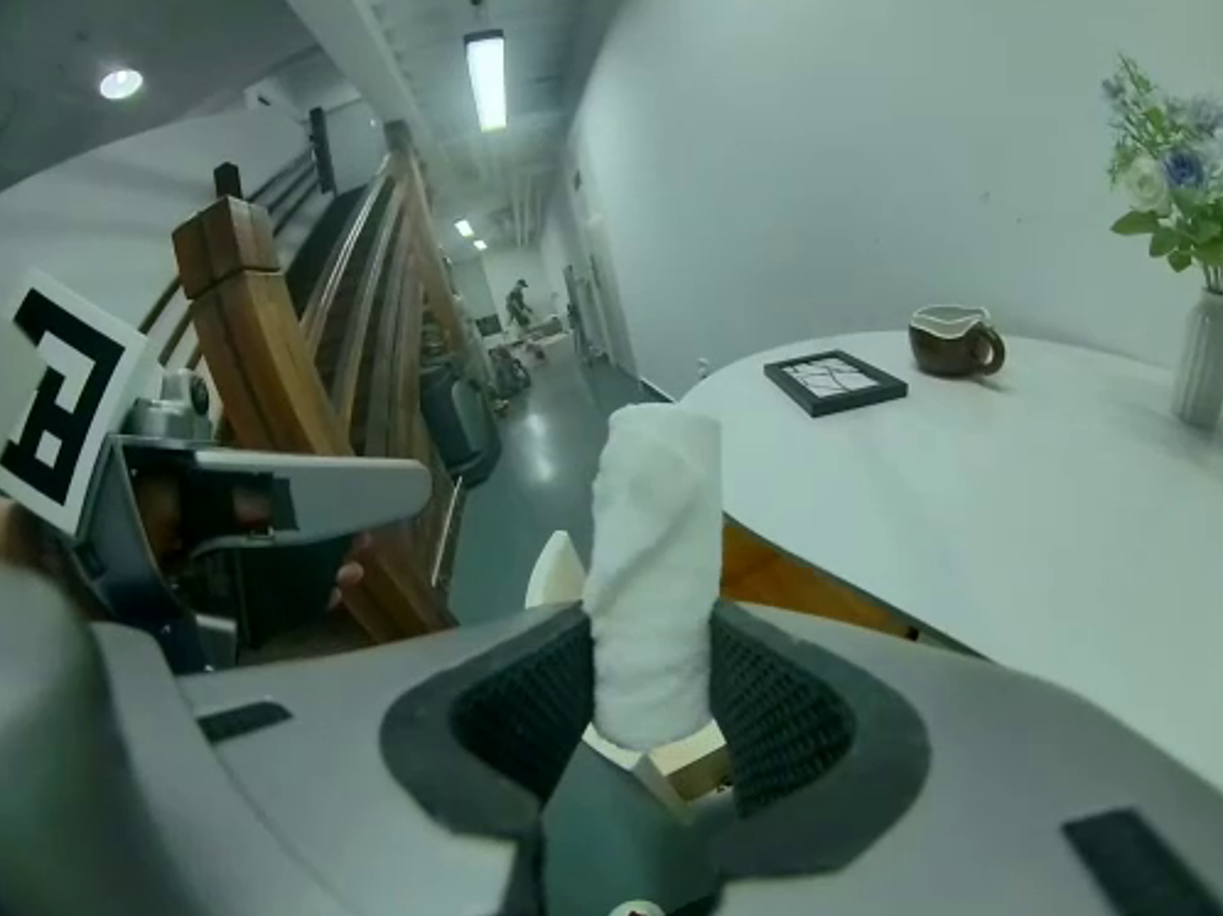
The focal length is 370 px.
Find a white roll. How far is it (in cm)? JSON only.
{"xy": [652, 585], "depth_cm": 9.6}
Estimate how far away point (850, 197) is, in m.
0.665
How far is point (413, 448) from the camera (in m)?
1.416
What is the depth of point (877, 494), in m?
0.235
